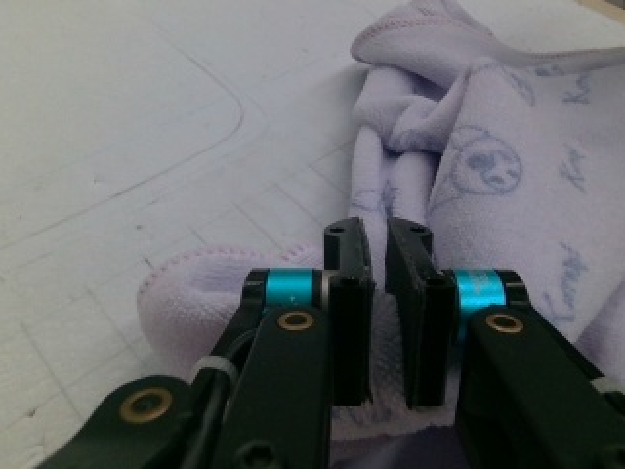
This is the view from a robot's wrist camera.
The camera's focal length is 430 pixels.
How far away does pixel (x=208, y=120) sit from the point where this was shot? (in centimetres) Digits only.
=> 19.8
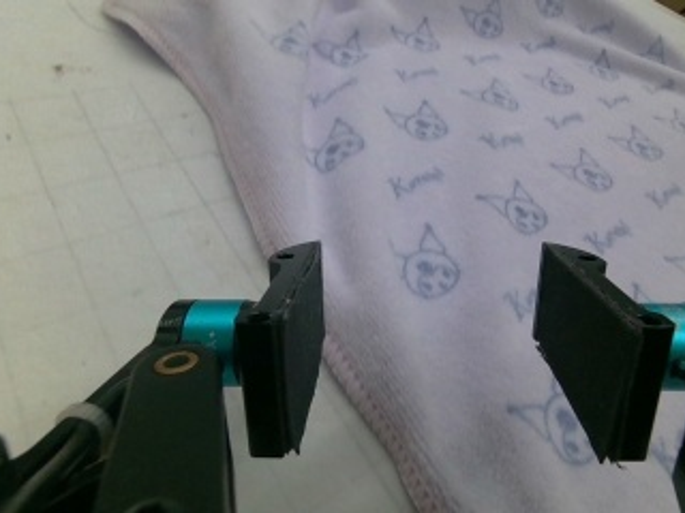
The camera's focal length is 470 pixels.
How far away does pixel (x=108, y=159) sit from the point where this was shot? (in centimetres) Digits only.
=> 16.3
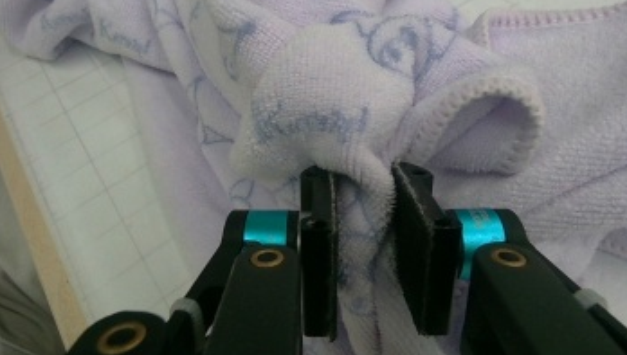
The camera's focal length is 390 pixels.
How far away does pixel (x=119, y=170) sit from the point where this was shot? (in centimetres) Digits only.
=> 17.4
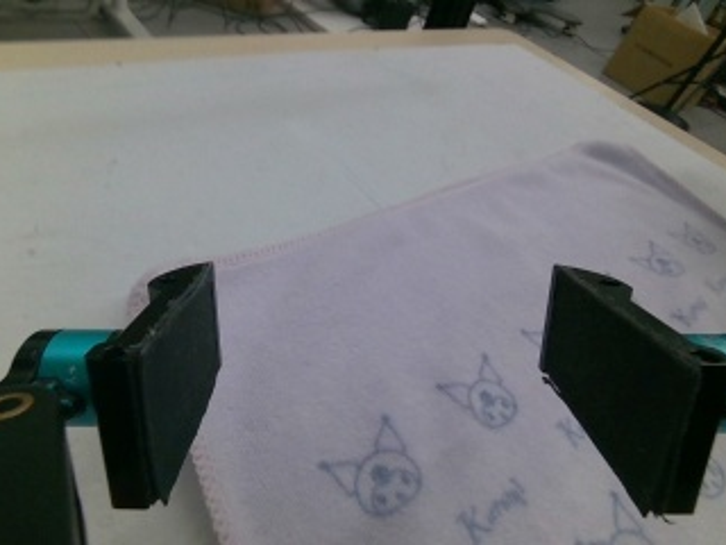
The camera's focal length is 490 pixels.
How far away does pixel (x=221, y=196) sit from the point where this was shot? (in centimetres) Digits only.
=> 21.9
